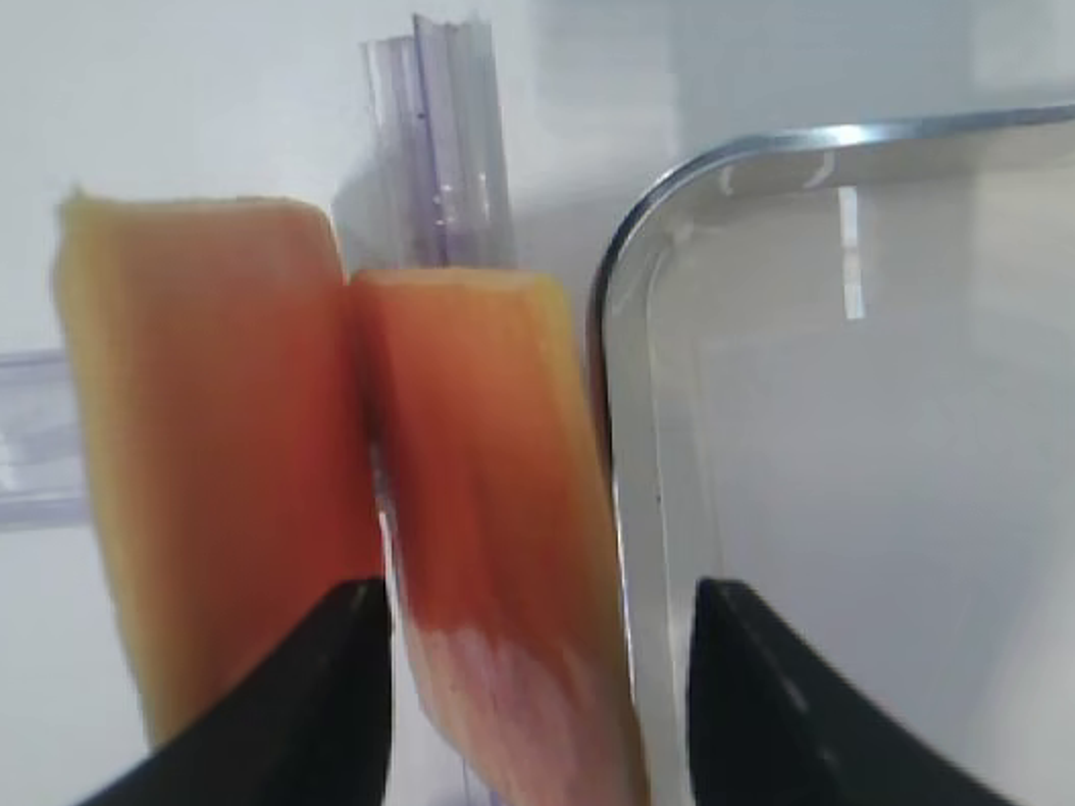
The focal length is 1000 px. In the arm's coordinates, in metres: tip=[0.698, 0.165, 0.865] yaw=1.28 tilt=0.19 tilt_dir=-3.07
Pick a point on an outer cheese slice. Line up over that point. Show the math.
Outer cheese slice: pixel (207, 496)
Where the gripper would land: (541, 618)
Error right in the image ≈ -0.036 m
Error up in the image ≈ 0.019 m
Image right, in the arm's axes = (cos(yaw), sin(yaw)) = (cos(1.28), sin(1.28)) = (0.287, 0.958)
Image up, in the arm's axes = (-sin(yaw), cos(yaw)) = (-0.958, 0.287)
Move = error right * image right + error up * image up = -0.036 * (0.287, 0.958) + 0.019 * (-0.958, 0.287) = (-0.029, -0.029) m
New position = tip + move = (0.698, 0.165) + (-0.029, -0.029) = (0.669, 0.136) m
Distance to move = sqrt((-0.029)^2 + (-0.029)^2) = 0.041 m
Already lined up (within 0.02 m)? 0.041 >= 0.02, so no
